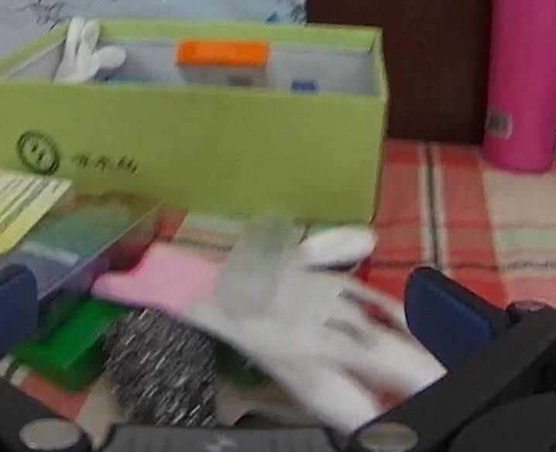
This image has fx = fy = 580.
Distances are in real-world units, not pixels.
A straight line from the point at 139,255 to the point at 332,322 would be 0.120 m long.
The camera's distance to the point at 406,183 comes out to 0.416 m.
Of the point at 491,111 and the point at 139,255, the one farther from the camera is the point at 491,111.
